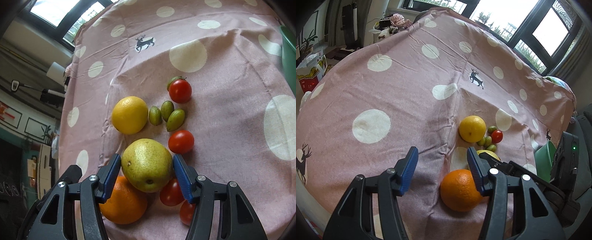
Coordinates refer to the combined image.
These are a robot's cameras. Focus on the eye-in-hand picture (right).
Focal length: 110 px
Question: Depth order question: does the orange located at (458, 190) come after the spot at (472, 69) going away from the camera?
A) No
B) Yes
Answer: A) No

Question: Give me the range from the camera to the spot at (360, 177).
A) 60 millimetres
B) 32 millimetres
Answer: A) 60 millimetres

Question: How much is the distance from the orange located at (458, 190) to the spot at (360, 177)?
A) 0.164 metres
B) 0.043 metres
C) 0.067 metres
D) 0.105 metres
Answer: D) 0.105 metres

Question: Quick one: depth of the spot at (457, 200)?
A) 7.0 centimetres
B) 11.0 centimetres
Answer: B) 11.0 centimetres

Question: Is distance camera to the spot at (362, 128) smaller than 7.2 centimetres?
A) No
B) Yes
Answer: A) No

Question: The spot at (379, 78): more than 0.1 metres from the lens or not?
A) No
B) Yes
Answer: B) Yes

